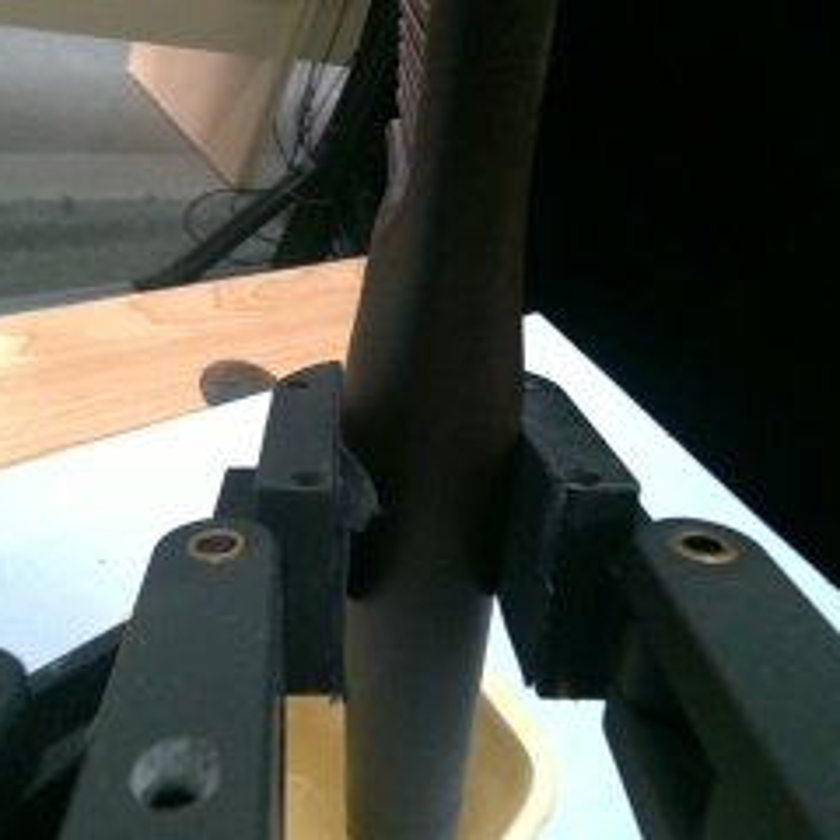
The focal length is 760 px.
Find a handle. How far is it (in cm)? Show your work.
Position in the image: (442, 435)
Opposite edges: (344, 410), (515, 425)
Size in pixels = √((515 − 344)² + (425 − 410)²) = 172 px
Real size ≈ 2.0 cm
Distance from the camera = focal length × real size ÷ size in pixels = 760 × 2.0 ÷ 172 = 8.8 cm
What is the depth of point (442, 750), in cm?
10.4
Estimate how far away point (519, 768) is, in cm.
16.3
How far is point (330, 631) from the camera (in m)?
0.082
